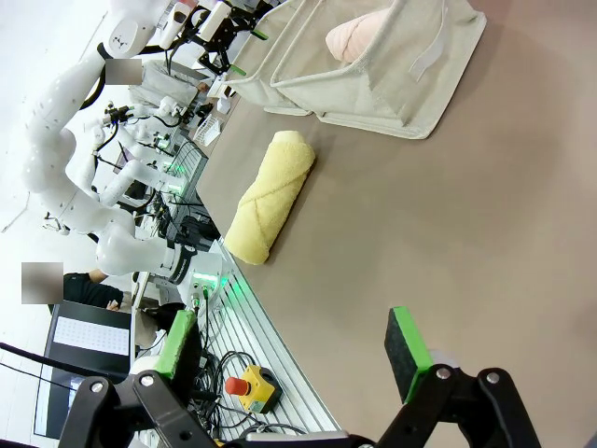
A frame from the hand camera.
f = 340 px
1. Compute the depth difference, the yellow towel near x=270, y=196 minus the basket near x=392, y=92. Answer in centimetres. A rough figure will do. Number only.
20
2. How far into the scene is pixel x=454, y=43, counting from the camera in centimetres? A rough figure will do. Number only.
35
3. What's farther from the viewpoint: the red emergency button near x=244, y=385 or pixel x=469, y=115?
red emergency button near x=244, y=385
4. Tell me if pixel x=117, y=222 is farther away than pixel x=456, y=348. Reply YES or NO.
YES
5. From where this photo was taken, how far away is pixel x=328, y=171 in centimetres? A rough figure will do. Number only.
51
